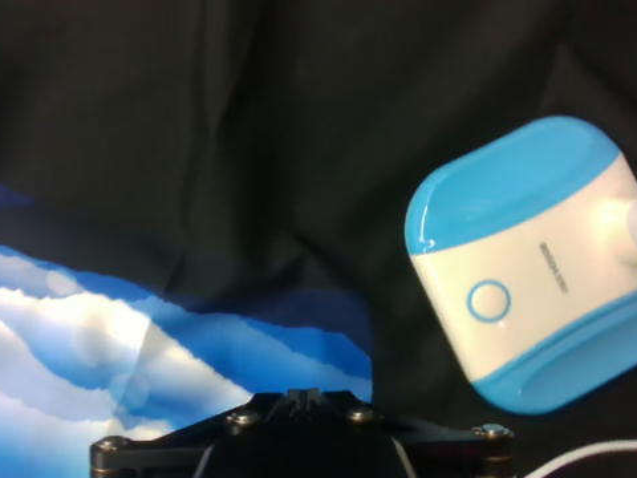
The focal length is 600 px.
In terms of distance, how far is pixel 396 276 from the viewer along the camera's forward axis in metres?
0.40

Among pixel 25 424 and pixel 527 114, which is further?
pixel 527 114

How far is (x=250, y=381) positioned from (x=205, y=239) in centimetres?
9.7

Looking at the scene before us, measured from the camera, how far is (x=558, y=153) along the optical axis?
387 millimetres

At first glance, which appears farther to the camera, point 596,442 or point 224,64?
point 596,442

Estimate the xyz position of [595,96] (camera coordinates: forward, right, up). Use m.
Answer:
(0.412, 0.189, 0.098)

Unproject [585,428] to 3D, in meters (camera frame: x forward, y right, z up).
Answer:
(0.413, 0.182, -0.129)

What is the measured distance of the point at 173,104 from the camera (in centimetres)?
38.1

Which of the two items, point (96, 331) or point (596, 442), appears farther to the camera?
point (596, 442)

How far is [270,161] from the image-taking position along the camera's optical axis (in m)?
0.39

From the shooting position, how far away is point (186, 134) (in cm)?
38.0

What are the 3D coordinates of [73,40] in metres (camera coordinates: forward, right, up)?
(0.379, -0.155, 0.125)

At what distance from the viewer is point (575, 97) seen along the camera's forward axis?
412mm

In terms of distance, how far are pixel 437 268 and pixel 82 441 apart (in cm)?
24.9

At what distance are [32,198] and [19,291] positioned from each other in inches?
2.31

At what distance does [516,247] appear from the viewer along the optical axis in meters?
0.38

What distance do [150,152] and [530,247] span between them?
0.25 meters

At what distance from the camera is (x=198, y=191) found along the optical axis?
37.8cm

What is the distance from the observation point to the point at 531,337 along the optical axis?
37.7cm

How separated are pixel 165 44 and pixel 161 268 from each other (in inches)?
5.63

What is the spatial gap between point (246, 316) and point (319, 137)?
12.7 centimetres
